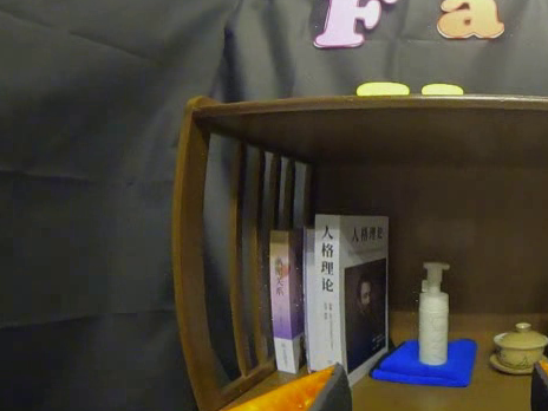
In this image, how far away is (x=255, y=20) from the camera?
1.269 meters

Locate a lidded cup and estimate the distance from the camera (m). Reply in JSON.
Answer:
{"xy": [520, 347], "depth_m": 0.404}

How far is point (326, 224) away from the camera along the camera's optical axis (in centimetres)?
46.1

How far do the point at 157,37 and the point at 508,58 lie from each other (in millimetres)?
1098

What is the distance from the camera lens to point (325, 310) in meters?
0.457

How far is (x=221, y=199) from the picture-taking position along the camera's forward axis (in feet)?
3.593

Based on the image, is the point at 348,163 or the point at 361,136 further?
the point at 348,163

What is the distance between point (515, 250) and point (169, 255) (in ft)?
2.842

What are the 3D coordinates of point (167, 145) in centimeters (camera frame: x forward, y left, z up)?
(108.9, 32.3, 18.7)

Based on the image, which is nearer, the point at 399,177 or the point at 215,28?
the point at 399,177

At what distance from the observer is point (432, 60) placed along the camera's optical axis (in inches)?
41.82

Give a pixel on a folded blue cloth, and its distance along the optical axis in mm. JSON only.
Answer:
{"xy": [451, 369], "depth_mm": 446}

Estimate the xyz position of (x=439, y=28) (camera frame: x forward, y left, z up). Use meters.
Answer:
(1.064, -0.486, 0.676)

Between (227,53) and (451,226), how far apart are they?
105.6 centimetres

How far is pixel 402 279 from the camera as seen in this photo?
0.609m

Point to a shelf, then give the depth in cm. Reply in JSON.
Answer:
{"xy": [465, 119], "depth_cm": 29.8}

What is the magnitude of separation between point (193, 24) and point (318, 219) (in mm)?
1042

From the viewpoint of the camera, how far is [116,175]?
96.5cm

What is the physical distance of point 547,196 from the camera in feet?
1.647

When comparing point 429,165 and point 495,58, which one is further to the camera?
point 495,58
